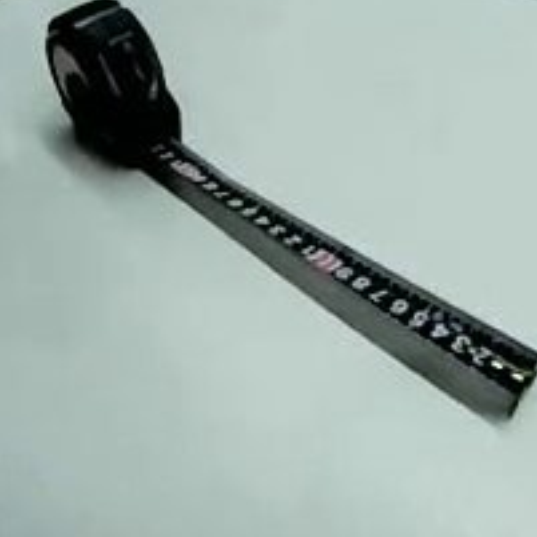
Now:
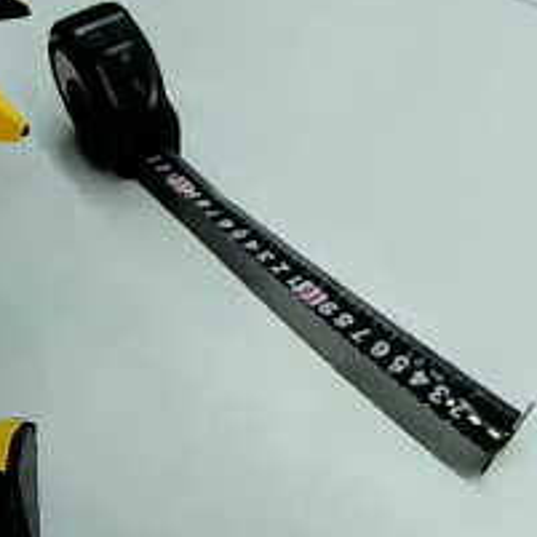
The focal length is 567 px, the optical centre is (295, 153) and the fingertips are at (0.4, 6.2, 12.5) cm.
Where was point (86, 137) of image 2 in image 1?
[85, 130]
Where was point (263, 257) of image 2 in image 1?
[274, 231]
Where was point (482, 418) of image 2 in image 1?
[504, 362]
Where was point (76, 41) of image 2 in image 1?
[76, 34]
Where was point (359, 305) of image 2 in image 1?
[374, 269]
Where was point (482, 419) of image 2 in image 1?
[505, 363]
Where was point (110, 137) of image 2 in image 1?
[110, 129]
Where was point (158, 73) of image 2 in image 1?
[158, 63]
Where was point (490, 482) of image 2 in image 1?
[517, 425]
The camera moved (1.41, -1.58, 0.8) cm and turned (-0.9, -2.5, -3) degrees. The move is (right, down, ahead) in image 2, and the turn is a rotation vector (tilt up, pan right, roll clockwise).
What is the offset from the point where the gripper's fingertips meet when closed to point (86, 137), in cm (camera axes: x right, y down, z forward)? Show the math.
Match in image 1: (85, 130)
Lens distortion: small
Without the rotation = (85, 130) rotated by (0.9, 2.5, 3) degrees = (114, 111)
Disparity in x = 114 - 86 = 28 px
Pixels from centre = 114 - 295 = -181 px
Depth = (focal length · move right - pixels from centre · move ahead) / disparity = (567 · 1.41 - (-181) · 0.8) / 28 = (799.47 - (-144.8)) / 28 = 944.27 / 28 = 33.7 cm
Right of the camera ≈ -13.0 cm
Down from the camera ≈ -1.0 cm
From the fingertips = (right, down, depth) - fingertips = (-13.0, -1.0, 33.7) - (0.4, 6.2, 12.5) = (-13.4, -7.2, 21.2) cm
Would the fingertips close on that exact spot? no
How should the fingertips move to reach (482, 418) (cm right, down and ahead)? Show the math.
Match in image 1: (504, 362)
Lens distortion: too large to triangulate
Depth ≈ 17.8 cm
Right of the camera ≈ 6.6 cm
Down from the camera ≈ 9.4 cm
From the fingertips = (right, down, depth) - fingertips = (6.6, 9.4, 17.8) - (0.4, 6.2, 12.5) = (6.2, 3.2, 5.3) cm
Would the fingertips close on that exact spot? no
